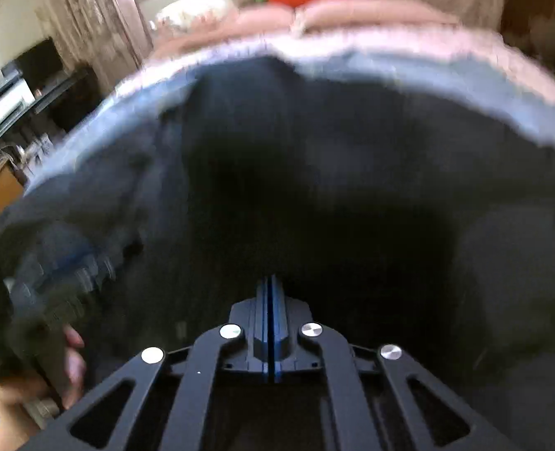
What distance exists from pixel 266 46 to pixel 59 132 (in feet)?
5.520

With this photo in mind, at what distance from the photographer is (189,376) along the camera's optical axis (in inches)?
2.30

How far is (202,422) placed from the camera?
0.044 metres

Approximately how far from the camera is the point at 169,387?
0.061 m

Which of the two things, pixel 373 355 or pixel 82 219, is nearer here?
pixel 373 355

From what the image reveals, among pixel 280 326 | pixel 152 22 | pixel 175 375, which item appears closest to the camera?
pixel 175 375

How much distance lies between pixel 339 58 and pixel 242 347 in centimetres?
61.3

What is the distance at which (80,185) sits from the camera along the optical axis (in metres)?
0.289

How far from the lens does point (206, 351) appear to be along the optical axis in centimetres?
7.0

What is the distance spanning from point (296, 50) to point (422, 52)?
36.1 centimetres

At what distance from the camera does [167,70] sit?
74.8cm

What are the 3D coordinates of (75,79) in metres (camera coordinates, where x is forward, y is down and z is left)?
(1.058, -0.954, 1.327)

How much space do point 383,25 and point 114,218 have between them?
1034mm

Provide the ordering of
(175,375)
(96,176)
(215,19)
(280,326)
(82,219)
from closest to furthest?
1. (175,375)
2. (280,326)
3. (82,219)
4. (96,176)
5. (215,19)

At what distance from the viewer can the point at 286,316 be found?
0.092m

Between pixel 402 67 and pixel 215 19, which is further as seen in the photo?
pixel 215 19

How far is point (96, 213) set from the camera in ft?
0.810

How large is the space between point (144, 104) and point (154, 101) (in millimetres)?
35

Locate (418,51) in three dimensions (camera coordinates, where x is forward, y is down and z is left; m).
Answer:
(0.495, -0.470, -0.391)

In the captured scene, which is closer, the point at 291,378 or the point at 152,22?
the point at 291,378

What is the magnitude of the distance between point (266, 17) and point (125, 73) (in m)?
0.975

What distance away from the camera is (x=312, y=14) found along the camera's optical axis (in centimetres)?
68.3

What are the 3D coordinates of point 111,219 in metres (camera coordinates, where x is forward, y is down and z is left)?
(0.240, -0.006, 0.184)
